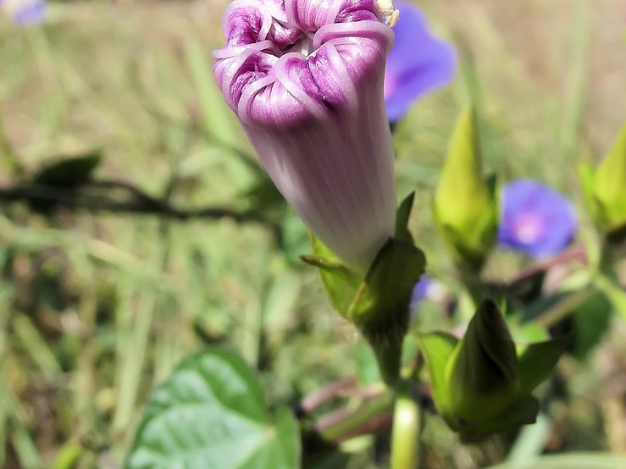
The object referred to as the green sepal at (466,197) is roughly 0.026m long.
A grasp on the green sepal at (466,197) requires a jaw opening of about 0.010m.
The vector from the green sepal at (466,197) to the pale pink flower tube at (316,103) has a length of 0.048m.
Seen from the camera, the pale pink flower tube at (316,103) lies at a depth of 0.144m.
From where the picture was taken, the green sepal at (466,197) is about 0.183m away.
